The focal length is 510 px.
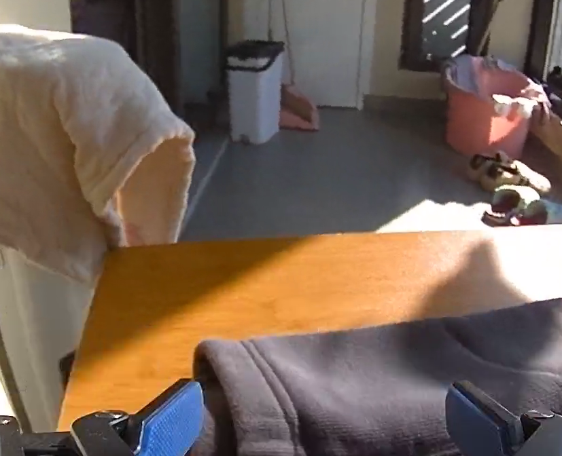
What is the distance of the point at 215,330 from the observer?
0.303 metres

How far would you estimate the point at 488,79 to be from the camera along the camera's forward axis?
210.5 cm

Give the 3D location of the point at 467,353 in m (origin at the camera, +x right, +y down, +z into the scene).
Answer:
(0.095, 0.064, 0.242)

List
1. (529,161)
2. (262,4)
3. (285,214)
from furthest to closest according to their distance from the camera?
(262,4) → (529,161) → (285,214)

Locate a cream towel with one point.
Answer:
(49,157)

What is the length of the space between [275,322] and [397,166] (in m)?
1.689

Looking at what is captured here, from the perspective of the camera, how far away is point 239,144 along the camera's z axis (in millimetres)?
2067

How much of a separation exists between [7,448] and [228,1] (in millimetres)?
2502

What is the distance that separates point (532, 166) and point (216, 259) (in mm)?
1841

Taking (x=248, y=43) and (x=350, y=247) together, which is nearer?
(x=350, y=247)

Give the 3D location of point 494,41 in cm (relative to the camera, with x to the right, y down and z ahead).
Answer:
(107.6, -98.7, 232.7)

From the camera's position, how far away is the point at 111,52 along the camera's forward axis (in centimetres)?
32.6

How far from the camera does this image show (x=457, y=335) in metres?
0.252

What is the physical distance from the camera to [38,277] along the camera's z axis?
1.174 feet

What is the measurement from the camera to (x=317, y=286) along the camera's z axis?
341mm

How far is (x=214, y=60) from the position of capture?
2352 millimetres

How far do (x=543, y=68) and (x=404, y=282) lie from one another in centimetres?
241.3

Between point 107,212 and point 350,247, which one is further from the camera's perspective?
point 350,247
